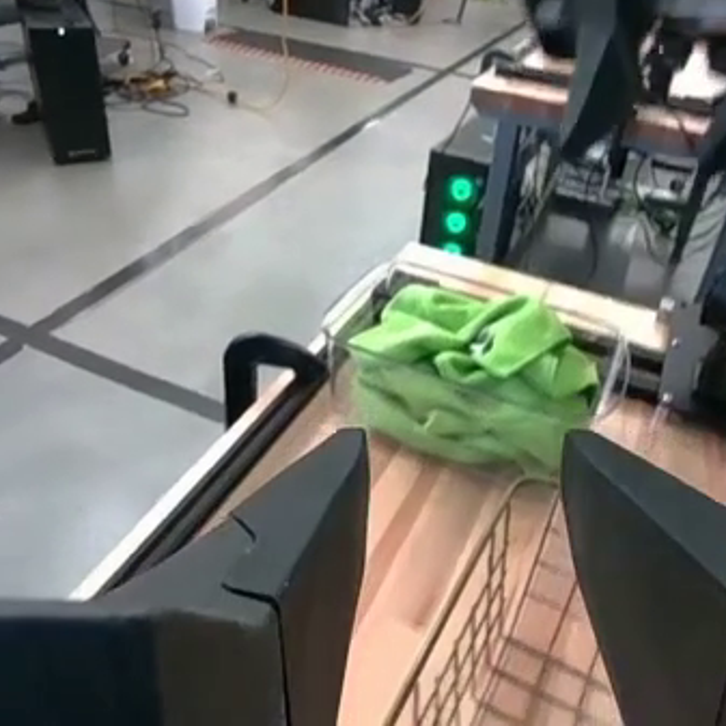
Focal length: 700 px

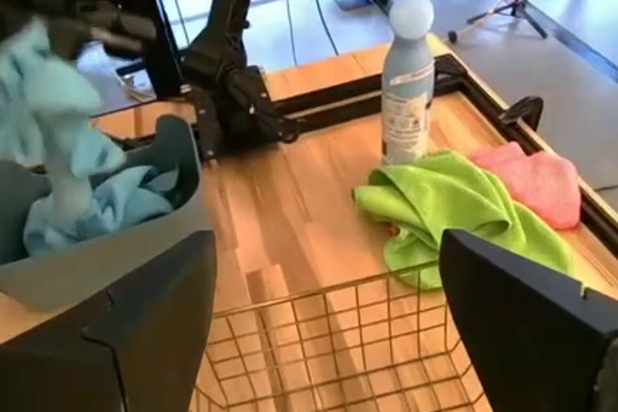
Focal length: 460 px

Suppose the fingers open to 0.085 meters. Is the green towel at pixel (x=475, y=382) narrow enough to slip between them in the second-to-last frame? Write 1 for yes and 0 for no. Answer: 0
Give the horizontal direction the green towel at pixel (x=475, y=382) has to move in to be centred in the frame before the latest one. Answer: left
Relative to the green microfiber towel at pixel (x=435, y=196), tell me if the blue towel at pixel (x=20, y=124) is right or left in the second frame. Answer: left
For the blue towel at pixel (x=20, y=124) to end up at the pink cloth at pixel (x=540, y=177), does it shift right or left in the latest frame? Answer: right
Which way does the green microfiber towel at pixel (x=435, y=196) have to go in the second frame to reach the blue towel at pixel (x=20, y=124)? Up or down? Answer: up
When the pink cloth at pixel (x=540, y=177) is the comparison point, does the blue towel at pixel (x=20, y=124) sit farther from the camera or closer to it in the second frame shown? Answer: closer
